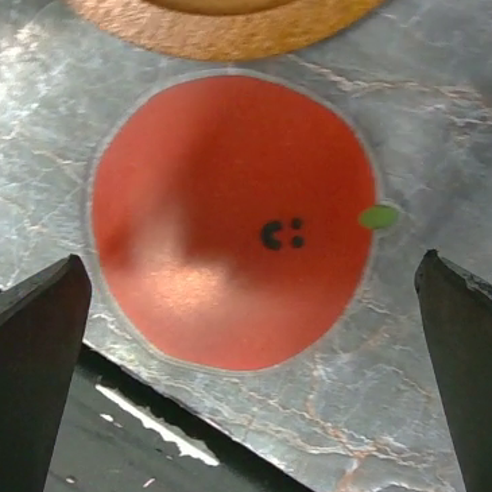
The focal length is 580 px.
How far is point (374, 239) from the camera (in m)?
0.159
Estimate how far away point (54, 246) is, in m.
0.164
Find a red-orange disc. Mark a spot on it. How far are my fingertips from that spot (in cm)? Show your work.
Where the fingertips would meet: pixel (252, 270), depth ≈ 15.0 cm
Red-orange disc: pixel (235, 189), depth ≈ 15.4 cm
Forward = object depth - fingertip depth = 15.4 - 15.0 = 0.4 cm
Right of the fingertips ≈ -0.5 cm
Down from the fingertips ≈ -2.1 cm
Total distance = sqrt(forward^2 + right^2 + down^2) = sqrt(0.4^2 + (-0.5)^2 + (-2.1)^2) = 2.2 cm
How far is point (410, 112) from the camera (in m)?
0.148
